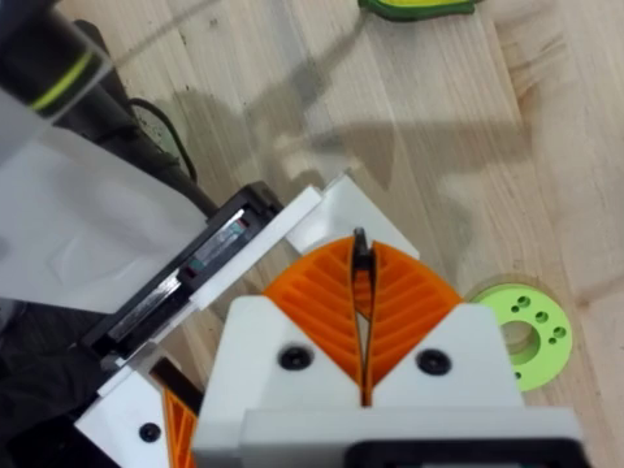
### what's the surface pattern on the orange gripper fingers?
slanted parallel ribs

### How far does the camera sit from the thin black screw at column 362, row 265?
It's 18.1 cm away.

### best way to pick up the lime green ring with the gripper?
Put one finger in the center hole and the other outside the rim, then close gently on the ring wall.

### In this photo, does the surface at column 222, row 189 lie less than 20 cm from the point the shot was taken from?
No

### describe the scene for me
A gripper with orange ribbed fingers and white mounts points over a light wooden tabletop. A lime green ring with small holes lies on the right, and part of another green object shows at the top edge. On the left there's a second white and orange gripper-like assembly, along with black hardware and a cable.

